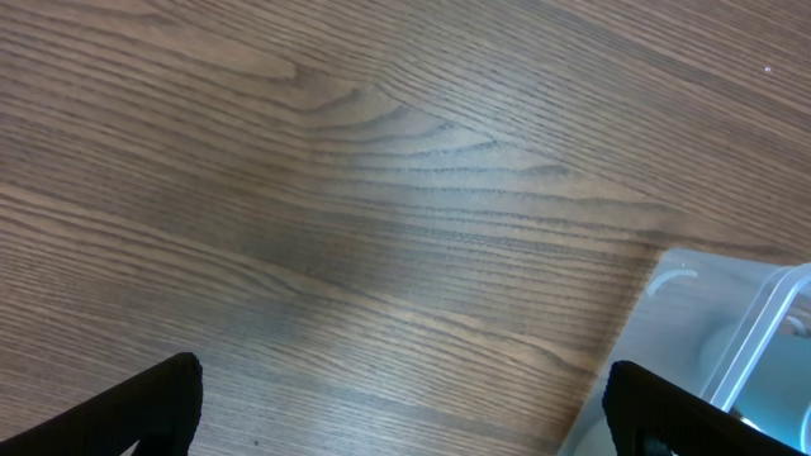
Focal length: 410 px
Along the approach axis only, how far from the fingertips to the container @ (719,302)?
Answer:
Roughly 17.9 cm.
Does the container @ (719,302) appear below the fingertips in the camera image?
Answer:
No.
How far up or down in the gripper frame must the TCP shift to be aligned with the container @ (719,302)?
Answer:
Down 11.1 cm.
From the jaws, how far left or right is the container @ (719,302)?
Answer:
Right 23.3 cm.
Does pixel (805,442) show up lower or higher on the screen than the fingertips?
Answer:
Lower.
